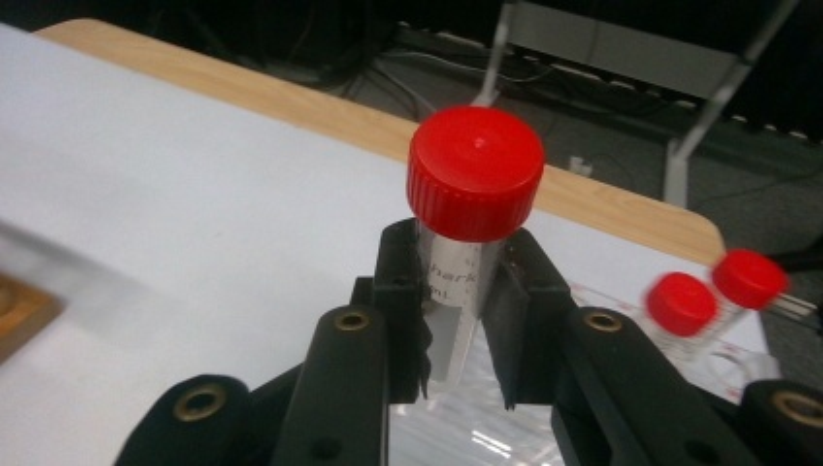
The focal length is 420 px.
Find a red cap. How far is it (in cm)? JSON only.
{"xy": [476, 152], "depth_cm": 6.5}
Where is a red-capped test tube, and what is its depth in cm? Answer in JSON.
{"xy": [682, 303], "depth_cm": 13.8}
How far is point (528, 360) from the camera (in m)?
0.077
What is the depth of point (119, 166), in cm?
34.1
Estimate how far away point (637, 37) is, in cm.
138.2
